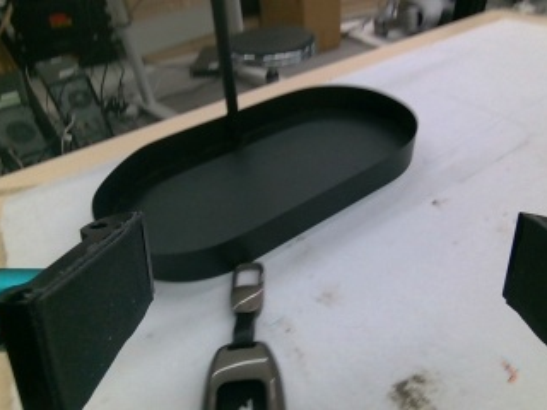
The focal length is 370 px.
Say which is nearer to the lens: the metal clip seen at [247, 294] or the key fob.
Options: the metal clip | the key fob
the key fob
Range to the black oval tray?
Options: 50.3 centimeters | 33.8 centimeters | 74.8 centimeters | 111.3 centimeters
33.8 centimeters
With the gripper opened to 0.9 centimeters, will the metal clip seen at [247, 294] fit between the fingers?
Options: Yes | No
No
